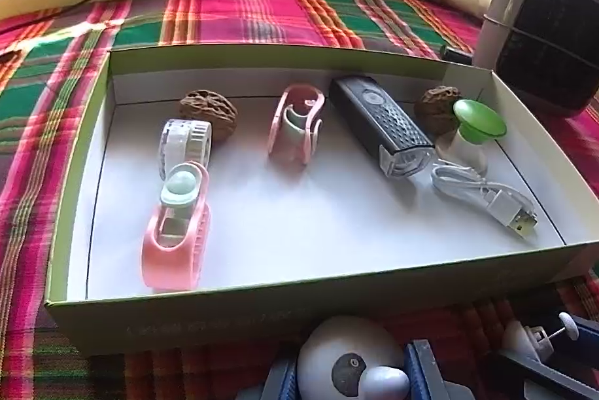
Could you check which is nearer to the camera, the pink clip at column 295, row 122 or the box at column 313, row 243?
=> The box.
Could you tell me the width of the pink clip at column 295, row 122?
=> 2.3 cm.
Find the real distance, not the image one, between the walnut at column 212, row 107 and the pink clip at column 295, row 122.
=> 4.2 cm.
